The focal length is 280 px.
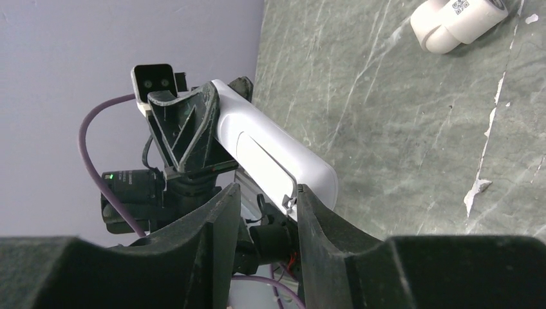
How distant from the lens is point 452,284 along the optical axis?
3.0cm

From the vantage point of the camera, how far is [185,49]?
0.605 metres

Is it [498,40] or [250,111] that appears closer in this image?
[250,111]

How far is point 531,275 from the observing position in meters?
0.030

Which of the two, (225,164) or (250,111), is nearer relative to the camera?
(250,111)

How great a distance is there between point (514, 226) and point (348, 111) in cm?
21.1

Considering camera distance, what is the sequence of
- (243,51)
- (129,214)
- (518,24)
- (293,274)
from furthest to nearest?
(243,51)
(293,274)
(129,214)
(518,24)

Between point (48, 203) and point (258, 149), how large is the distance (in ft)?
1.955

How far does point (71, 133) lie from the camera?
0.548 metres

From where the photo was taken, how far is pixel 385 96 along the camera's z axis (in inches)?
12.28

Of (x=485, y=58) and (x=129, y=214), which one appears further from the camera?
(x=129, y=214)

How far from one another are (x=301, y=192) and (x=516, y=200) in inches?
7.15

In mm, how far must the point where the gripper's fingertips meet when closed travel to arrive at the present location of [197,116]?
102

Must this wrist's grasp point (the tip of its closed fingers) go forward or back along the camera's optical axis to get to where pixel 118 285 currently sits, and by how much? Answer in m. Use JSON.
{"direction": "back", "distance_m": 0.108}

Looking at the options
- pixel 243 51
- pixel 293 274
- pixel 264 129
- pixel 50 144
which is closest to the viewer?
pixel 264 129

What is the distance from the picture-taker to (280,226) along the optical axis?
1.515 feet

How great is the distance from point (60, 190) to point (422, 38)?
0.674 meters

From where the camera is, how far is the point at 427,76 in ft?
0.878

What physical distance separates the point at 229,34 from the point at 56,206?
515 mm

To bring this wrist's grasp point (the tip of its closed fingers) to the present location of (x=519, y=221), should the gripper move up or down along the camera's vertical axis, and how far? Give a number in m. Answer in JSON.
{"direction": "down", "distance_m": 0.031}

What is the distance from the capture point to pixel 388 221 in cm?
30.1

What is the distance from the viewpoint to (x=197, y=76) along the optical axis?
24.71 inches

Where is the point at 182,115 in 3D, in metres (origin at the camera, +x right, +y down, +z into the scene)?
(-0.084, -0.033, 0.246)

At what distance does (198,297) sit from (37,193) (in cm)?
65.8

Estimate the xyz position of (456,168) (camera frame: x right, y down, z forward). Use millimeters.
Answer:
(155, 14, 240)

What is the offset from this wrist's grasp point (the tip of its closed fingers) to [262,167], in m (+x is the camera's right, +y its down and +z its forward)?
(-0.004, -0.010, 0.027)

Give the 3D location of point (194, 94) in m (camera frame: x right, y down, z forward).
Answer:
(-0.064, -0.045, 0.214)
